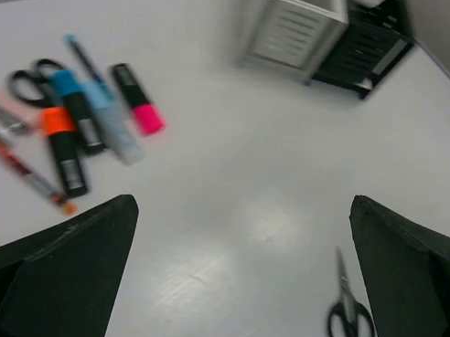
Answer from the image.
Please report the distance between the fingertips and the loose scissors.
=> Roughly 32.3 centimetres
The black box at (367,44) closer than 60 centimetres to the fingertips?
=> Yes
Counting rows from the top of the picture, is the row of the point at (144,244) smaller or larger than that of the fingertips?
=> Larger
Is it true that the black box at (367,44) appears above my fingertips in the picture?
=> Yes
